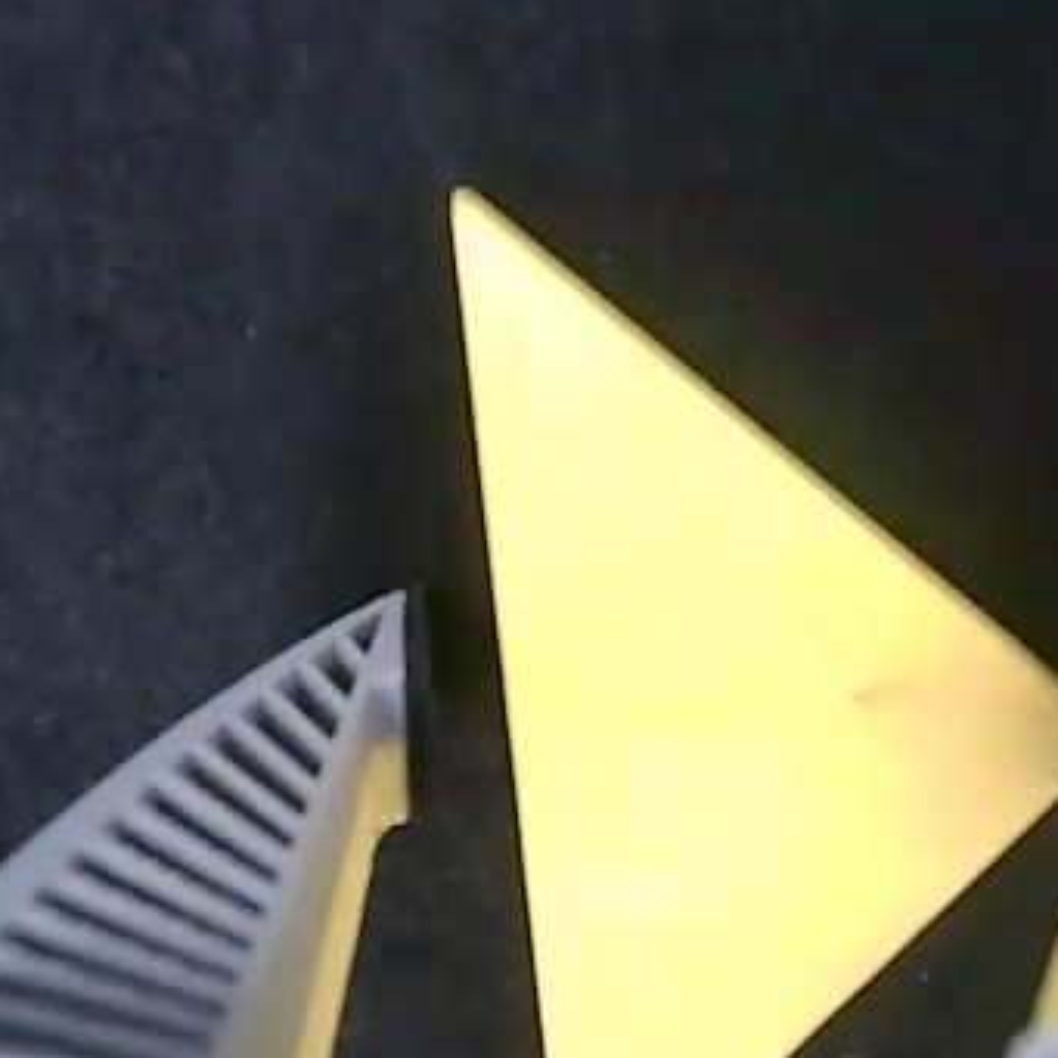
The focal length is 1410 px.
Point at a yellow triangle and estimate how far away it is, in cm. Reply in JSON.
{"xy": [783, 743], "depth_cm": 11.4}
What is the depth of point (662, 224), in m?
0.106
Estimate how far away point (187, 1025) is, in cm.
8.0
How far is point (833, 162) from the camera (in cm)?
10.4
